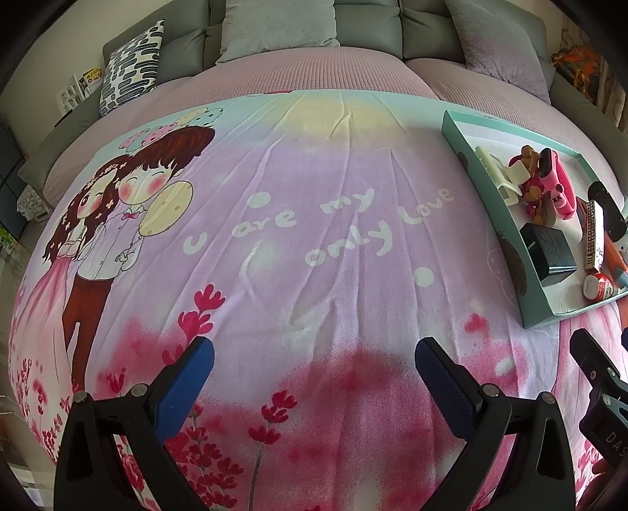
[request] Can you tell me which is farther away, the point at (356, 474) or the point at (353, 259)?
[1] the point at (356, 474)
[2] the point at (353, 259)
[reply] 2
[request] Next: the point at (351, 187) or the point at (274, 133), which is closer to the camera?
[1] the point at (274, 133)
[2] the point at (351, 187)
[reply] 2
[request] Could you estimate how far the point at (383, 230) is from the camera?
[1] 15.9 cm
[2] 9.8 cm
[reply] 1
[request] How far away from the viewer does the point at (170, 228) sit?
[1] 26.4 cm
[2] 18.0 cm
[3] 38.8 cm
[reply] 2
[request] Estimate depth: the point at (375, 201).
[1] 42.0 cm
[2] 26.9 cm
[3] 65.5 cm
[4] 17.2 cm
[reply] 4
